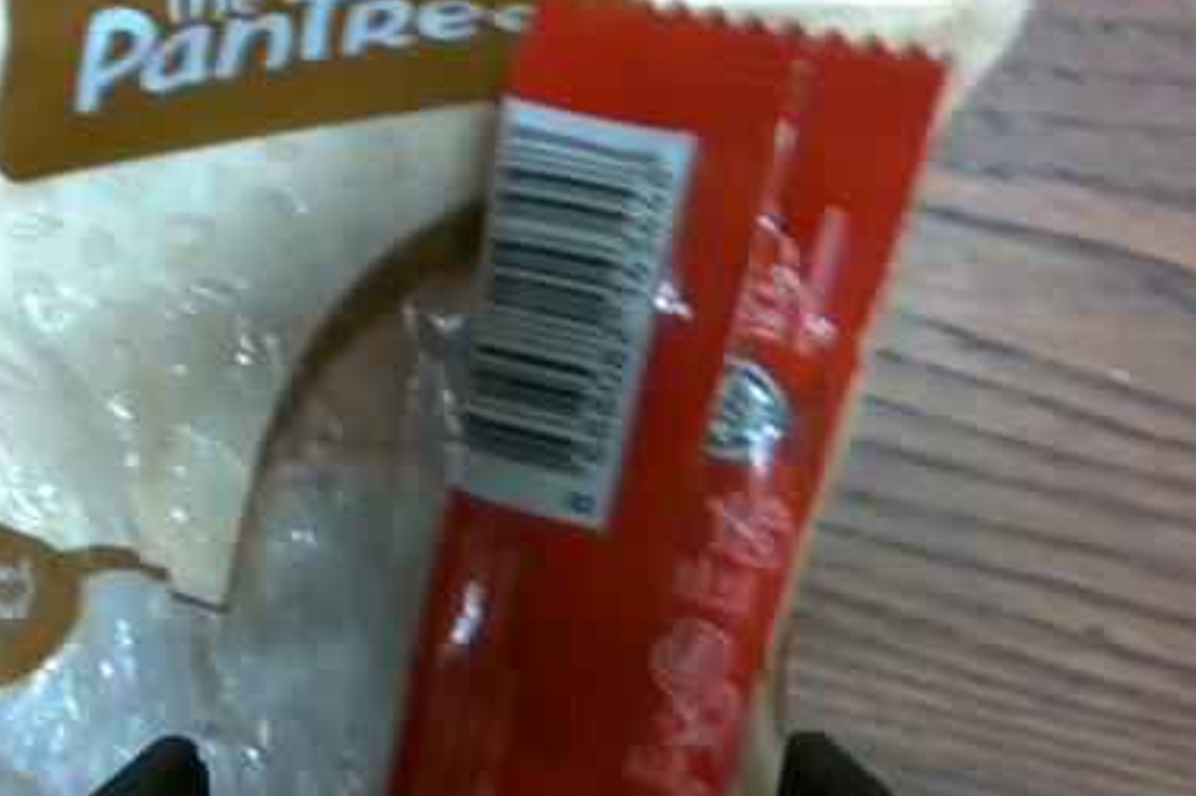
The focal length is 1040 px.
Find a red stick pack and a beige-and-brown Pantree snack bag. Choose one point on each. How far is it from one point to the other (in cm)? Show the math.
Red stick pack: at (712, 141), depth ≈ 8.1 cm
Beige-and-brown Pantree snack bag: at (106, 80), depth ≈ 10.5 cm
Difference across the image ≈ 5.8 cm
Depth difference = 10.5 - 8.1 = 2.4 cm
Total distance = √(difference across the image² + depth difference²) = √(5.8² + 2.4²) = 6.3 cm
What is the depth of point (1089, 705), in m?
0.13
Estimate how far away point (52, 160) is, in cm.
10.6
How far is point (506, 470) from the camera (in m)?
0.09
